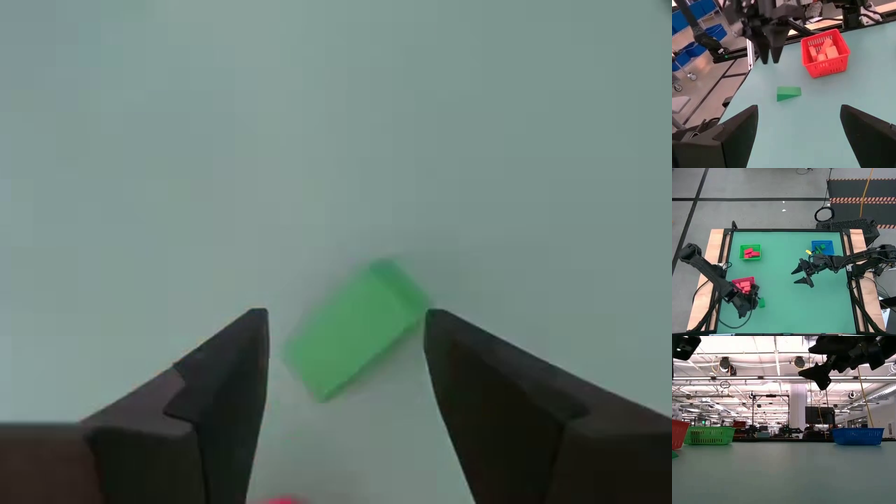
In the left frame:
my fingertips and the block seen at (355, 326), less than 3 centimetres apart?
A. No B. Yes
A.
